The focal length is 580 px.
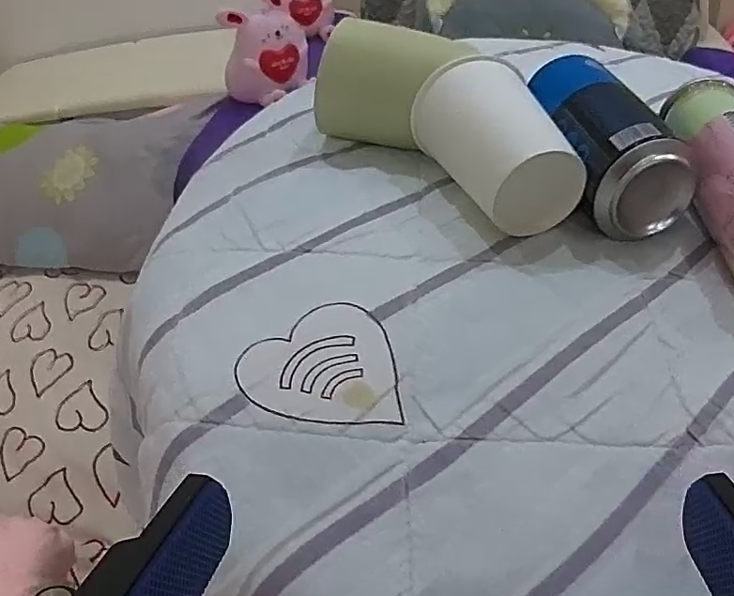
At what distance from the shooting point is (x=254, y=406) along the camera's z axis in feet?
0.712

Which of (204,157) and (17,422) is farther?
(17,422)

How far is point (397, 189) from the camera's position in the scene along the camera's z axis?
0.317 meters

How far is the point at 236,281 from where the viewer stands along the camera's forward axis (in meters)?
0.267

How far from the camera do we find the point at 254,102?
0.721 meters

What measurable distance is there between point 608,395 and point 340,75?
0.224m

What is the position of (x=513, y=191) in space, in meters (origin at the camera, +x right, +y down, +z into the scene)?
(0.067, -0.050, 0.259)

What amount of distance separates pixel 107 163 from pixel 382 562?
0.956 metres

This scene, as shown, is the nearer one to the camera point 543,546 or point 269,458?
point 543,546

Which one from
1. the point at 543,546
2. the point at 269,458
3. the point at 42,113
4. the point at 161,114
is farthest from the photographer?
the point at 42,113

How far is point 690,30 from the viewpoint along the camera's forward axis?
910 mm

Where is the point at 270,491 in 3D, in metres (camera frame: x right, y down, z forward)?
(-0.035, 0.066, 0.192)

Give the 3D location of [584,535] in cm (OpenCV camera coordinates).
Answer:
(6.9, 7.8, 16.8)

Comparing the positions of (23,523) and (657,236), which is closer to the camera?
(657,236)

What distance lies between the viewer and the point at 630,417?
200mm

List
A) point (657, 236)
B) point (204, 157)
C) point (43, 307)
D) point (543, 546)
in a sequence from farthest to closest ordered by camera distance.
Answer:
point (43, 307) > point (204, 157) > point (657, 236) > point (543, 546)

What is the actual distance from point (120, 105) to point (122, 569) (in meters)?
1.189

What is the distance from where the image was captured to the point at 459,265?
268mm

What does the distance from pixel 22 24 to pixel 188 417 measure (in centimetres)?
168.8

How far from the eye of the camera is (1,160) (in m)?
1.001

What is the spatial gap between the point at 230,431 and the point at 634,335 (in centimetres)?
17.1

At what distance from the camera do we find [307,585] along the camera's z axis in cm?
17.0

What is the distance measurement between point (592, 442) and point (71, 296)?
94.1 cm
